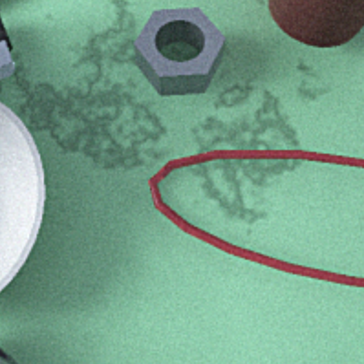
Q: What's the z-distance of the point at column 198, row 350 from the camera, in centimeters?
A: Around 23.6 centimeters.
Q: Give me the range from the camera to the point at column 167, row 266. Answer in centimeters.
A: Around 24.8 centimeters.
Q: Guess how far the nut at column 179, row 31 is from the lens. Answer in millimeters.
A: Around 275 millimeters.
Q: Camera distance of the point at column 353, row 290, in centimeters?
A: Around 24.6 centimeters.
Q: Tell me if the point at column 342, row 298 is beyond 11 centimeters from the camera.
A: Yes.
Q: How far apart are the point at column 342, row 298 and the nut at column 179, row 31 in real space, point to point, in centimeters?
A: Around 15.3 centimeters.
